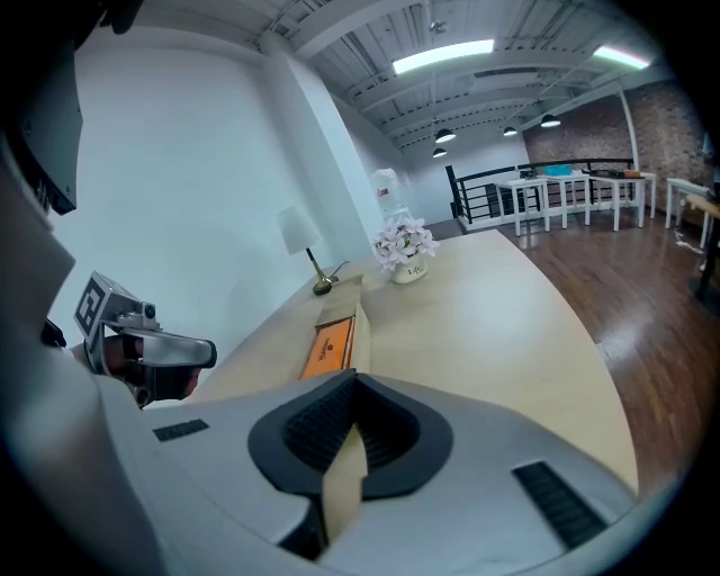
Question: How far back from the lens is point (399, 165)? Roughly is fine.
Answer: Roughly 15 feet

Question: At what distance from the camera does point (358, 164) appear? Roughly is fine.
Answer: Roughly 4 feet

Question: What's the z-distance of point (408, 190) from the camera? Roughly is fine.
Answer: Roughly 15 feet

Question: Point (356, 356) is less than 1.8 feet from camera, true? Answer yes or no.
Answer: Yes

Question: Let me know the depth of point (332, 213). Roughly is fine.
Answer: Roughly 4 feet

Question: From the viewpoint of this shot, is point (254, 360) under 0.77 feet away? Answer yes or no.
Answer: No

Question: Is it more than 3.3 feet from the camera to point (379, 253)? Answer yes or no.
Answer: No

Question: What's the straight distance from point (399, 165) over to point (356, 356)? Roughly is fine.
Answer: Roughly 19 feet

